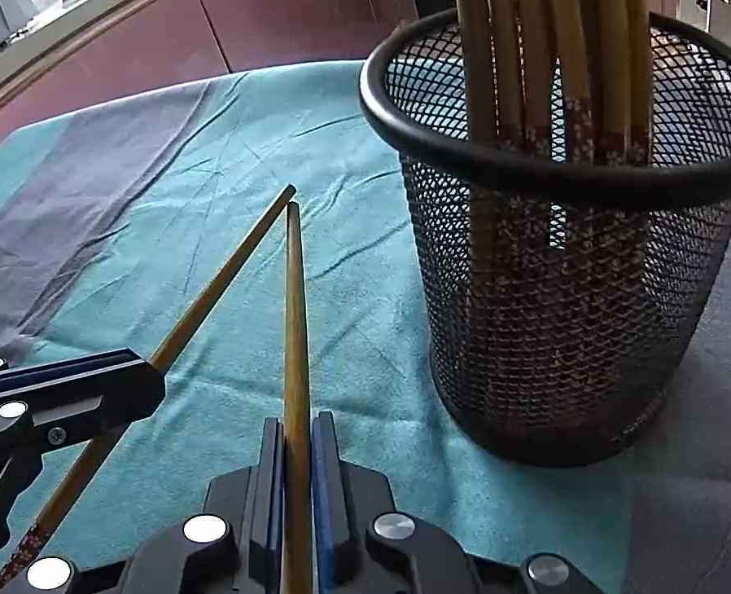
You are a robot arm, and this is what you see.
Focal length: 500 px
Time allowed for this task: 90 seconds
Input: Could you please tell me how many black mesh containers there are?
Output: There is one black mesh container.
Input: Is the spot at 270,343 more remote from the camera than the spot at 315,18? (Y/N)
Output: N
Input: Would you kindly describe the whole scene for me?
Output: Black robotic grippers are holding slender wooden sticks over a table covered with a teal and grey cloth. To the right stands a black mesh container holding more wooden sticks with dark red patterned ends. A reddish surface is visible in the background.
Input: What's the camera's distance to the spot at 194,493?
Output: 13.0cm
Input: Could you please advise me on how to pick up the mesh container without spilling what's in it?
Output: Keep it upright and lift gently.
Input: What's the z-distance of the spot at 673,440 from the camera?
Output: 11.4cm
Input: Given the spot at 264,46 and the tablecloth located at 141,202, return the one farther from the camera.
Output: The spot at 264,46
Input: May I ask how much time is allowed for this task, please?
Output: 90 seconds
